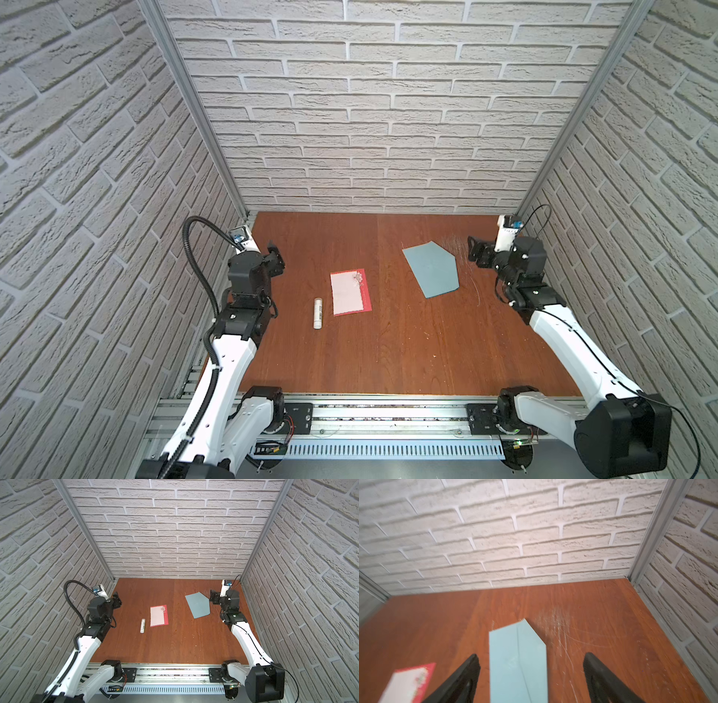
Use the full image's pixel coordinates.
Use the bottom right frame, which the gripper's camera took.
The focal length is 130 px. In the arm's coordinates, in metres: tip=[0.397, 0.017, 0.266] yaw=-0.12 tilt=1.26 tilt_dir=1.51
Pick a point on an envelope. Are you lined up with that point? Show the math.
Envelope: pixel (518, 663)
Going straight down, the gripper lands at: (552, 701)
Offset right in the image ≈ -0.083 m
Offset up in the image ≈ 0.077 m
Image right, in the arm's axes = (cos(yaw), sin(yaw)) = (cos(-0.12), sin(-0.12)) = (0.993, -0.120)
Image up, in the arm's axes = (-sin(yaw), cos(yaw)) = (0.120, 0.993)
Move = offset right × image right + offset up × image up = -0.083 × (0.993, -0.120) + 0.077 × (0.120, 0.993) = (-0.073, 0.086) m
Goal = tip + move = (0.397, 0.017) + (-0.073, 0.086) = (0.324, 0.103) m
Length of the move = √((-0.073)² + 0.086²) = 0.113 m
Lined up (within 0.02 m)? 0.113 ≥ 0.02, so no
